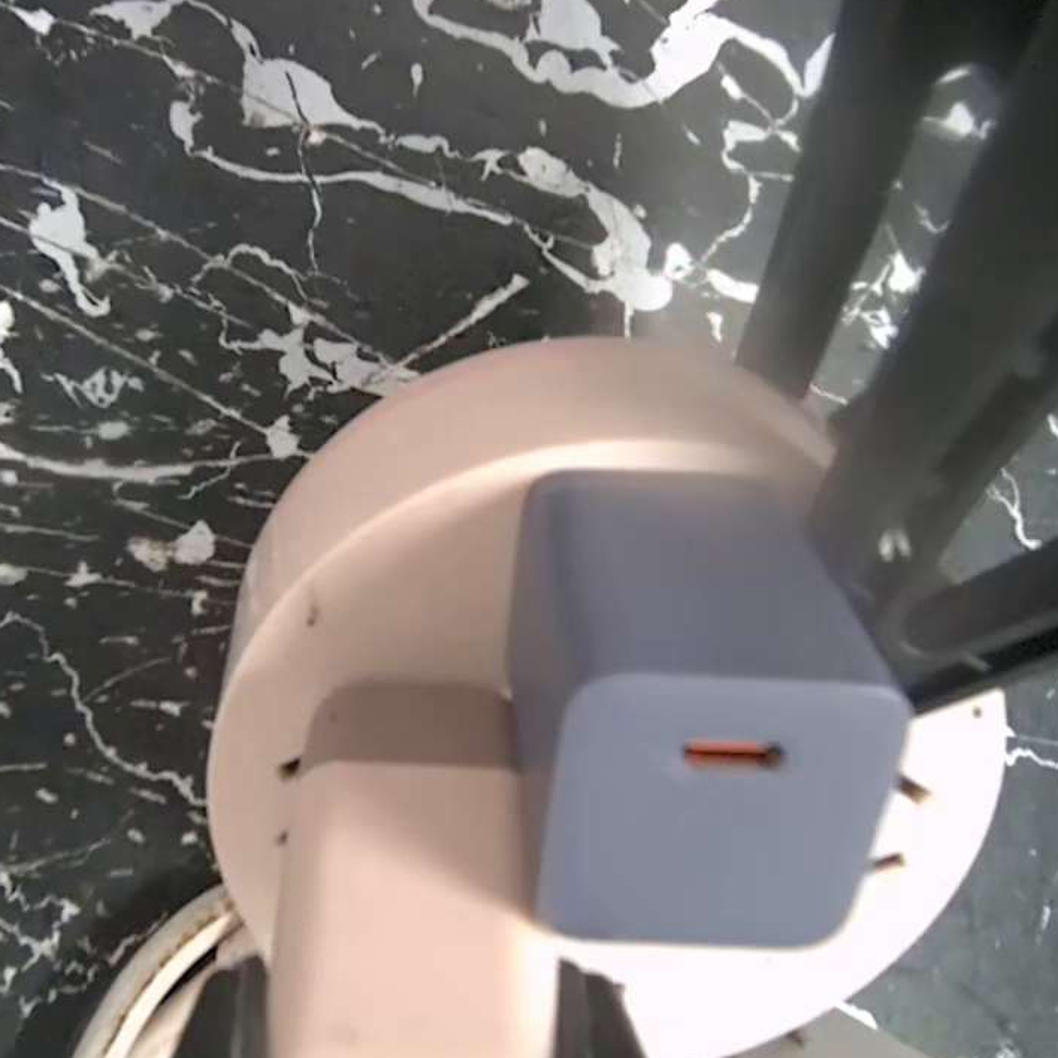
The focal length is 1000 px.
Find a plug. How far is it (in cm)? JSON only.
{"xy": [709, 700], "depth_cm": 8.0}
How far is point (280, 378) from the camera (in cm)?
17.6
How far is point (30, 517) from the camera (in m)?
0.163
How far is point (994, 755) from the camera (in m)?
0.122
